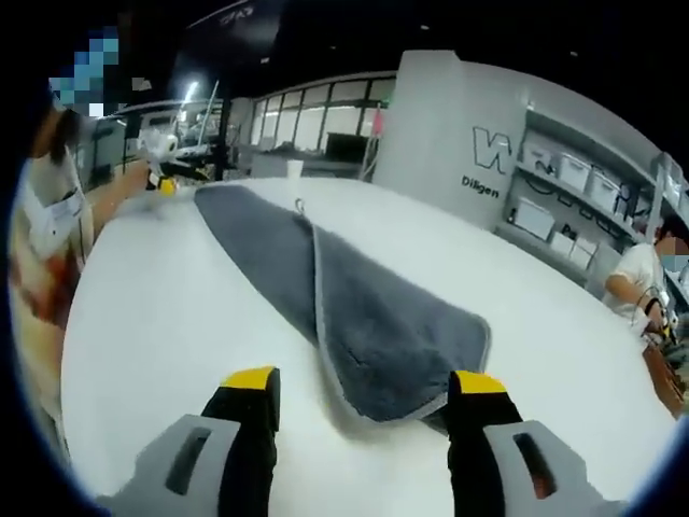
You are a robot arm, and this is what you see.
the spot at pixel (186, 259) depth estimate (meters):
0.3
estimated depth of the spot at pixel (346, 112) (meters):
3.7
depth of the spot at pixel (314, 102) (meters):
4.1
